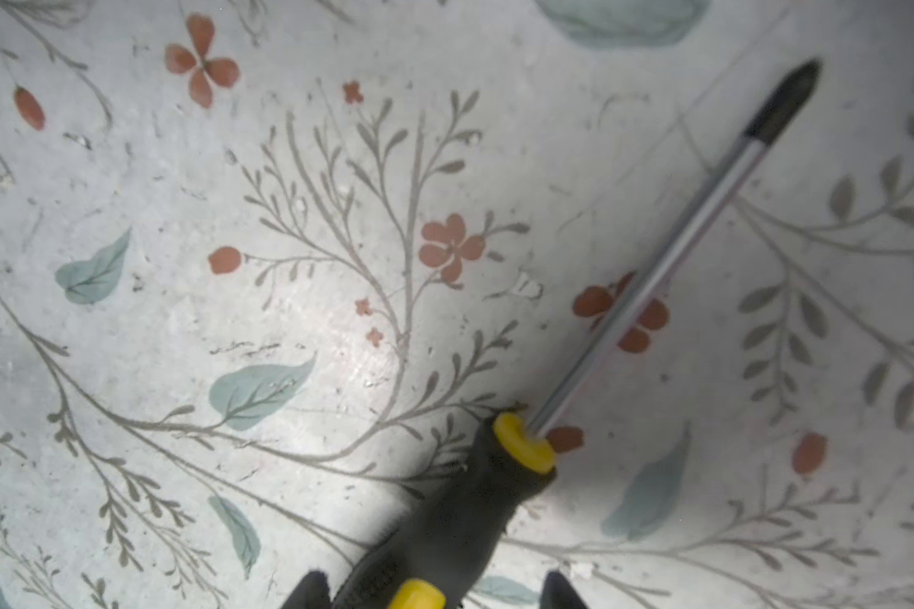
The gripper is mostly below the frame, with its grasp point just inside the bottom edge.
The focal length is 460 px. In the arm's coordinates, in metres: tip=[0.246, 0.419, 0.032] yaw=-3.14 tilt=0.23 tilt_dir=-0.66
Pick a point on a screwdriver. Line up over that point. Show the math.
Screwdriver: pixel (442, 540)
Spot straight below the gripper: (432, 588)
Gap right in the image ≈ 0.002 m
Gap up in the image ≈ 0.010 m
Image right, in the arm's axes = (cos(yaw), sin(yaw)) = (cos(-3.14), sin(-3.14)) = (-1.000, -0.002)
Image up, in the arm's axes = (-sin(yaw), cos(yaw)) = (0.002, -1.000)
Move = gap right × image right + gap up × image up = 0.002 × (-1.000, -0.002) + 0.010 × (0.002, -1.000) = (-0.002, -0.010) m
New position = tip + move = (0.246, 0.419) + (-0.002, -0.010) = (0.244, 0.409) m
Length of the move = √((-0.002)² + (-0.010)²) = 0.010 m
Lined up before the move (within 0.02 m)? 0.010 < 0.02, so yes
